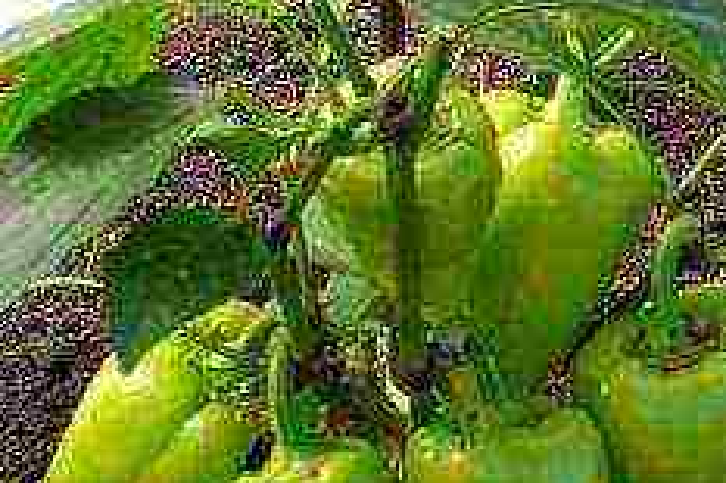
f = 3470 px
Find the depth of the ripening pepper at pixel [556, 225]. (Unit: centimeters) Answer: 113
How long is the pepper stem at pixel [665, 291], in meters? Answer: 0.05
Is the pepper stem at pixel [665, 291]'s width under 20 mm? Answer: Yes.
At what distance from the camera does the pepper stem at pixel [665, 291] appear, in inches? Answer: 45
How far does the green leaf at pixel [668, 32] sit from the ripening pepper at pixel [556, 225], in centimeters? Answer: 15
